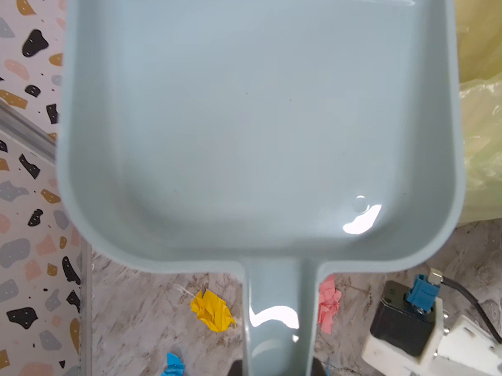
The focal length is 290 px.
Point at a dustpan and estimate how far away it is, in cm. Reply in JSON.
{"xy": [259, 142], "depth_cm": 10.6}
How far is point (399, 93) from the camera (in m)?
0.11
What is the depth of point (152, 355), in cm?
41.8
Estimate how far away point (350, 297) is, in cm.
37.7
